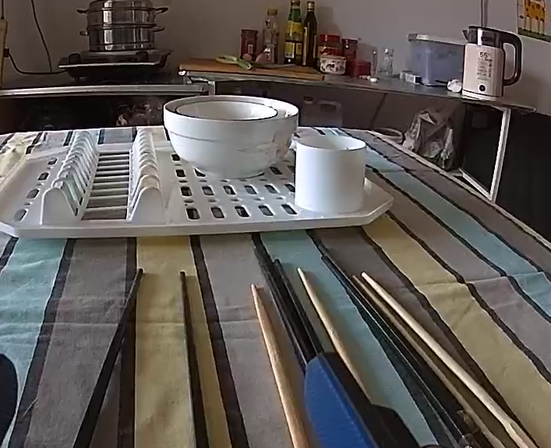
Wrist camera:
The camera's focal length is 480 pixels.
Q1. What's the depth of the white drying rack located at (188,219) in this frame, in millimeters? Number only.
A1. 417

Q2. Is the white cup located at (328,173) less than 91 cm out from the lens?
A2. yes

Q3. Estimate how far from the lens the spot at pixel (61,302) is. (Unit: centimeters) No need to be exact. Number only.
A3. 29

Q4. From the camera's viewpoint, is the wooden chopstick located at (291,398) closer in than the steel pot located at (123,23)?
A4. yes

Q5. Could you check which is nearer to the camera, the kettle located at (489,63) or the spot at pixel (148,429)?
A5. spot at pixel (148,429)

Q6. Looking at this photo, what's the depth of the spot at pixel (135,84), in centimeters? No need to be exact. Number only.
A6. 135

